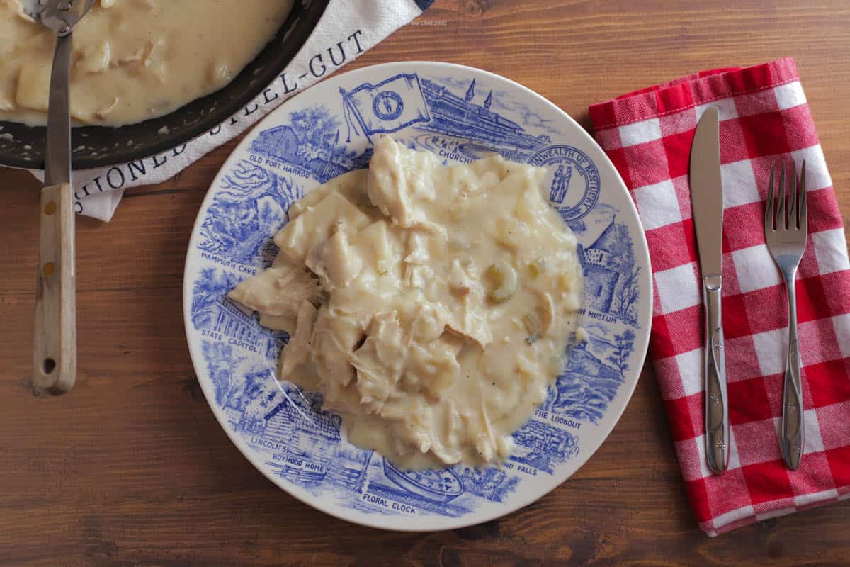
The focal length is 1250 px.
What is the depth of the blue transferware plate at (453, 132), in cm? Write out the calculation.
Edges: (415, 60), (415, 532)
Physical span parallel to the image plane ≈ 27.3 cm
Span in pixels = 532 - 60 = 472 px
Depth = focal length × physical span / span in pixels = 1250 × 27.3 / 472 = 72.3 cm
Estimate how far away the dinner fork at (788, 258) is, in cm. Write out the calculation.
Edges: (786, 164), (786, 467)
Physical span parallel to the image plane ≈ 17.8 cm
Span in pixels = 467 - 164 = 303 px
Depth = focal length × physical span / span in pixels = 1250 × 17.8 / 303 = 73.4 cm
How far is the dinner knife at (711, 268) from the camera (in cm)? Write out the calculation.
Edges: (704, 111), (713, 473)
Physical span parallel to the image plane ≈ 21.4 cm
Span in pixels = √((713 - 704)² + (473 - 111)²) = 362 px
Depth = focal length × physical span / span in pixels = 1250 × 21.4 / 362 = 73.9 cm
